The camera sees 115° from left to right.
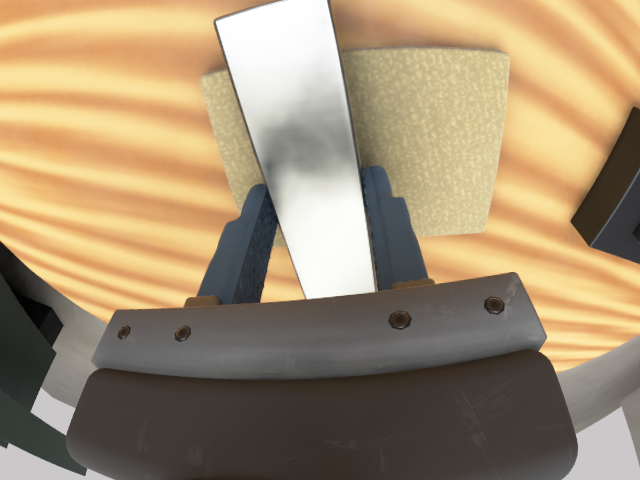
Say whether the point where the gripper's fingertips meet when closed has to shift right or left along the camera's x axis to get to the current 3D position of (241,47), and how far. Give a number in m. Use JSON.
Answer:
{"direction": "left", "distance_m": 0.028}

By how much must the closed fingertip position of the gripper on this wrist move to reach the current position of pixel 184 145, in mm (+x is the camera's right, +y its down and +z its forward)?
(-77, -30, 12)

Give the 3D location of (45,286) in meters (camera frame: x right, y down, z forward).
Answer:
(-1.817, 0.308, 1.533)

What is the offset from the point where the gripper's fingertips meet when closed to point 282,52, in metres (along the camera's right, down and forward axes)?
(-0.013, -0.045, -0.051)

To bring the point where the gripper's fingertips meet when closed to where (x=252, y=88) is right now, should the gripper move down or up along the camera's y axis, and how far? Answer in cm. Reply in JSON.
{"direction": "up", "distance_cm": 3.5}

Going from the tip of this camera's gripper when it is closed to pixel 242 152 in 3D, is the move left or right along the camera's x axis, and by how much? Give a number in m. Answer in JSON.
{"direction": "left", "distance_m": 0.039}

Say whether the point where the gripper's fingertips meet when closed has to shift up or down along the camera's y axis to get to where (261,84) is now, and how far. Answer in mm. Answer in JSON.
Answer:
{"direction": "up", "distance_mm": 36}

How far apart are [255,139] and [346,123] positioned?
3.8cm

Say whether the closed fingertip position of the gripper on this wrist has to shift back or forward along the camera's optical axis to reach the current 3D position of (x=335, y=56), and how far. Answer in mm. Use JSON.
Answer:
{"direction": "back", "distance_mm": 51}

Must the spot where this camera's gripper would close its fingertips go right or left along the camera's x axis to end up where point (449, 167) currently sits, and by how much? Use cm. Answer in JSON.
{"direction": "right", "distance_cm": 6.9}

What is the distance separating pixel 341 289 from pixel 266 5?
0.147m

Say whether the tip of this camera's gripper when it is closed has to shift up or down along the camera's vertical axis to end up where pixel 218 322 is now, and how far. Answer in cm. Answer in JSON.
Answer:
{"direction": "down", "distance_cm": 4.3}

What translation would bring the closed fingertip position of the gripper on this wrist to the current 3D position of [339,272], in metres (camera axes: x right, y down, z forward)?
(0.011, 0.041, 0.019)

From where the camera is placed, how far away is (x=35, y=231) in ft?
0.698

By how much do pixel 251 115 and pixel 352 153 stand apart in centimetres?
4.4

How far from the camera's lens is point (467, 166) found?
6.07 inches

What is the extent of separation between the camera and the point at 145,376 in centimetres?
6.1

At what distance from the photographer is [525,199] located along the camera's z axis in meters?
0.176

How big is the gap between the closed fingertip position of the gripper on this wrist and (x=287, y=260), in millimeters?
79

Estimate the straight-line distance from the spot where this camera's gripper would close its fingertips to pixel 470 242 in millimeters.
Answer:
118
